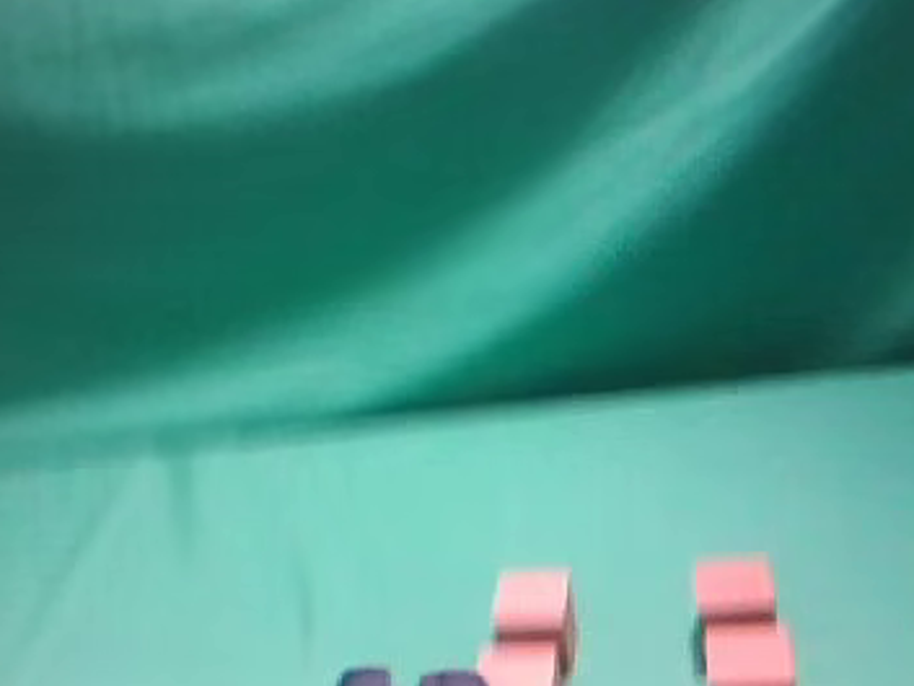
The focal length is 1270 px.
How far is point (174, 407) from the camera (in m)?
0.796
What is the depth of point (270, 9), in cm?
68.2
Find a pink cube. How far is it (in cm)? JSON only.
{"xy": [537, 596], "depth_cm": 52.3}
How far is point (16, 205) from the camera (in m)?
0.769
